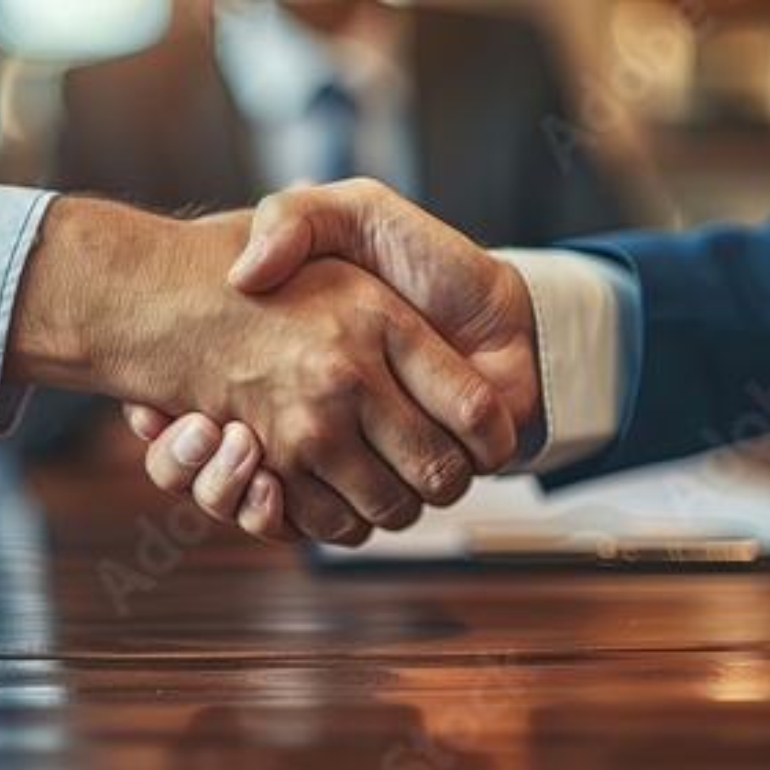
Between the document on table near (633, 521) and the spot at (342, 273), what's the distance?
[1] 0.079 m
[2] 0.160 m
2
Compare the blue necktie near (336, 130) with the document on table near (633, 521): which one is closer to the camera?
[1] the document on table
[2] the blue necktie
1
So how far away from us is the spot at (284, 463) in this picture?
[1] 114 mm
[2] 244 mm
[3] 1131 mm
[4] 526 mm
3
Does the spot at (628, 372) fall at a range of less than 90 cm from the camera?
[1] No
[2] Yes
1
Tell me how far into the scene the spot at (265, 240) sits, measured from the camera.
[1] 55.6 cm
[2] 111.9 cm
2
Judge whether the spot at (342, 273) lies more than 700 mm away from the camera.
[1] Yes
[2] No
1
